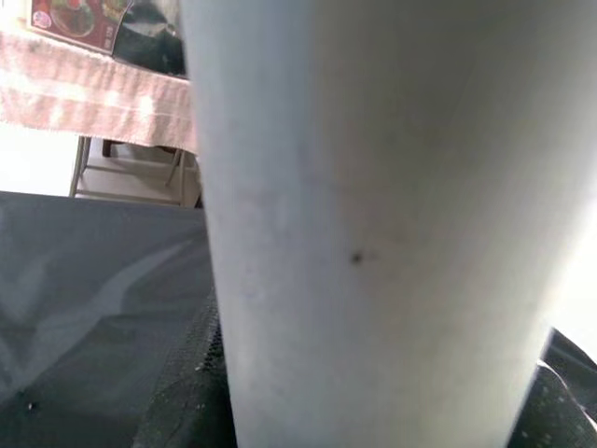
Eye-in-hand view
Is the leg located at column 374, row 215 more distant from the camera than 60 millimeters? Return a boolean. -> false
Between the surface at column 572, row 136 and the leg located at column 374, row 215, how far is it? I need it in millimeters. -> about 27 millimeters
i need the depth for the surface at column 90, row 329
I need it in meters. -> about 0.277 meters
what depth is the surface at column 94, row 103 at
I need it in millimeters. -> about 690 millimeters
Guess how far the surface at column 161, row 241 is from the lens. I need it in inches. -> about 15.0 inches
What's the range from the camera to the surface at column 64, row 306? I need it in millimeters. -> about 284 millimeters
